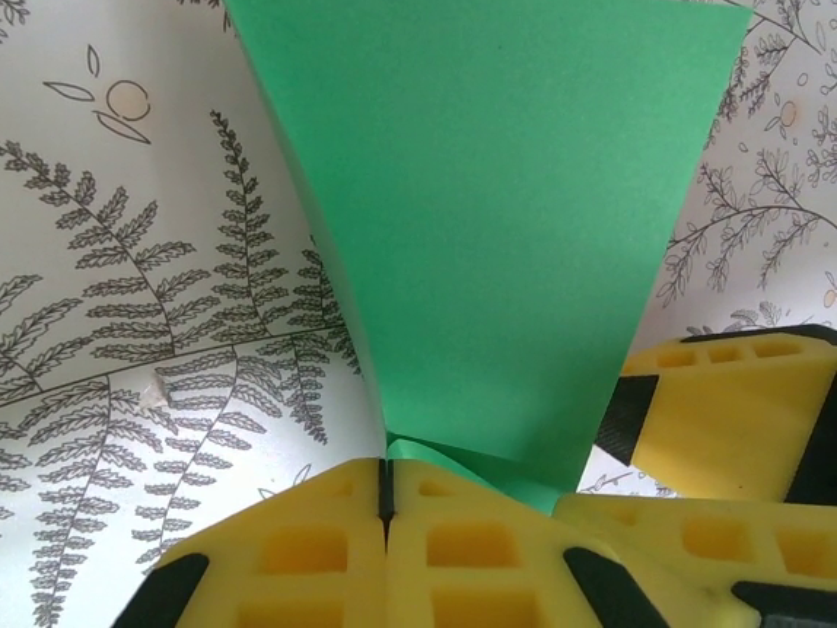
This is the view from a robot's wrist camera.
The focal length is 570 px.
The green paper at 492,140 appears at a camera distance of 92 mm.
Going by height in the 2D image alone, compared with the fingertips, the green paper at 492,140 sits higher.
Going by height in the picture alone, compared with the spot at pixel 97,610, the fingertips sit higher.
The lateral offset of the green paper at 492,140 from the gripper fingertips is 17 mm right.
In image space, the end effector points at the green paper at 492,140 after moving up.
